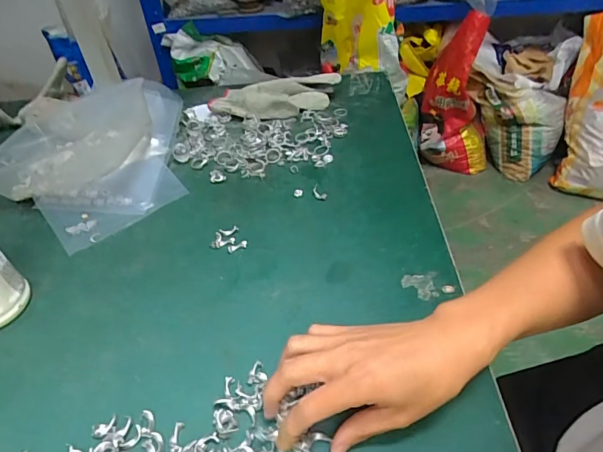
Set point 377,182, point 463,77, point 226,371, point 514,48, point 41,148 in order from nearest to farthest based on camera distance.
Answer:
point 226,371 → point 377,182 → point 41,148 → point 463,77 → point 514,48

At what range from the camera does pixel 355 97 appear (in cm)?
67.1

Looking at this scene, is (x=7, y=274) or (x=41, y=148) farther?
(x=41, y=148)

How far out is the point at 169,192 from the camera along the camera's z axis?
20.25 inches

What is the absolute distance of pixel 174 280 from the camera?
419 millimetres

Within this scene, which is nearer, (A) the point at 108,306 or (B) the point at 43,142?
(A) the point at 108,306

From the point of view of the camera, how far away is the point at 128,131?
556 mm

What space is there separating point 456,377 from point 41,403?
311 mm

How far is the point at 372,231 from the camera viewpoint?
446mm

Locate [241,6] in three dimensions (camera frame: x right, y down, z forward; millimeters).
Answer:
(-237, -864, 1659)

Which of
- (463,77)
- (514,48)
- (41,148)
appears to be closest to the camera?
(41,148)

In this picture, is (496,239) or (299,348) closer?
(299,348)

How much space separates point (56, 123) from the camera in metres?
0.617

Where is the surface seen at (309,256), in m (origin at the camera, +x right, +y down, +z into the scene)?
(0.009, 0.031, 0.428)

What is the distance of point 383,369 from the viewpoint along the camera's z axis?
10.19 inches

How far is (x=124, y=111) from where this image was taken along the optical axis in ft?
1.832

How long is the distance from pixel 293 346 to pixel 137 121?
39.7cm

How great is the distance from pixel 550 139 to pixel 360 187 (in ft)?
4.847

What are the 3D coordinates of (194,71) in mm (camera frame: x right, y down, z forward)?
(-420, -610, 1662)

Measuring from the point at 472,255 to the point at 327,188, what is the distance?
1162mm

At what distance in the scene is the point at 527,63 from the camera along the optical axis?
5.505ft

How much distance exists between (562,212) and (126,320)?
1660 millimetres

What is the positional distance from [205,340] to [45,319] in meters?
0.161
